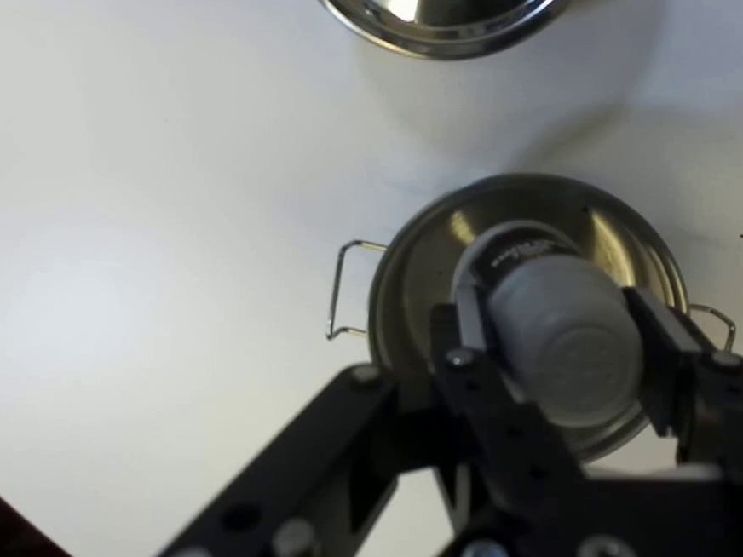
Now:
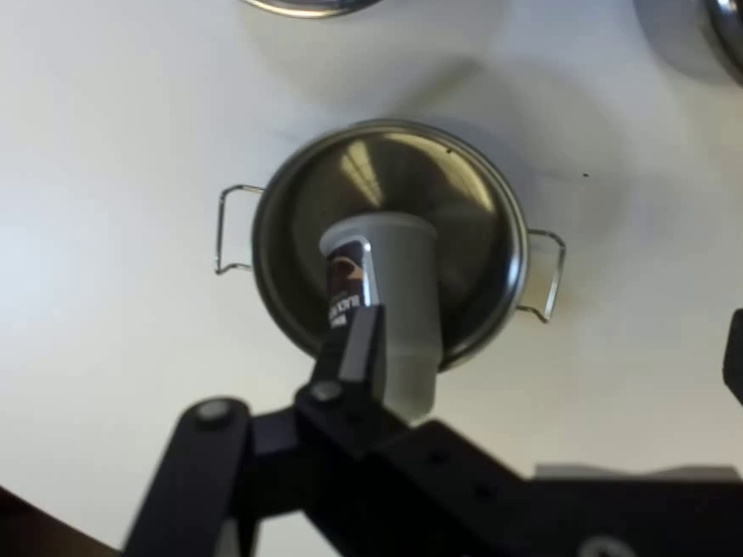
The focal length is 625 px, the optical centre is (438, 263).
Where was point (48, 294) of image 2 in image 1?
[139, 352]
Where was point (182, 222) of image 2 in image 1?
[284, 280]
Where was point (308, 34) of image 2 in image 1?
[434, 78]
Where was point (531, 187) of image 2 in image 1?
[674, 250]
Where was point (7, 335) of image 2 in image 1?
[92, 395]
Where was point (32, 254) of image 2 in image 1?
[126, 309]
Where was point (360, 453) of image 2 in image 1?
on the gripper
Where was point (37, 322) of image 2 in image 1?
[125, 382]
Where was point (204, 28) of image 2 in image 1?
[324, 74]
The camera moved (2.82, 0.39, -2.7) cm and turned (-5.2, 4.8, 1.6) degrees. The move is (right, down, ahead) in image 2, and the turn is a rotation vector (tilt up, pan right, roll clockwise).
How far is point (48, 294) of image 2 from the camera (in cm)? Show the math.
Same point in image 1: (139, 352)
Lens distortion: small
Corrected for the turn = (139, 352) rotated by (5.2, -4.8, -1.6) degrees = (77, 307)
Parallax in x = 77 − 48 = 29 px
Pixels from centre = 77 − 438 = -361 px
Depth = (focal length × move right − pixels from centre × move ahead) / parallax = (625 × 2.82 − (-361) × (-2.7)) / 29 = (1762.5 − 974.7) / 29 = 787.8 / 29 = 27.2 cm
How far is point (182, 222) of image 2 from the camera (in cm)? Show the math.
Same point in image 1: (284, 280)
Lens distortion: small
Corrected for the turn = (284, 280) rotated by (5.2, -4.8, -1.6) degrees = (227, 228)
Parallax in x = 227 − 182 = 45 px
Pixels from centre = 227 − 438 = -211 px
Depth = (focal length × move right − pixels from centre × move ahead) / parallax = (625 × 2.82 − (-211) × (-2.7)) / 45 = (1762.5 − 569.7) / 45 = 1192.8 / 45 = 26.5 cm
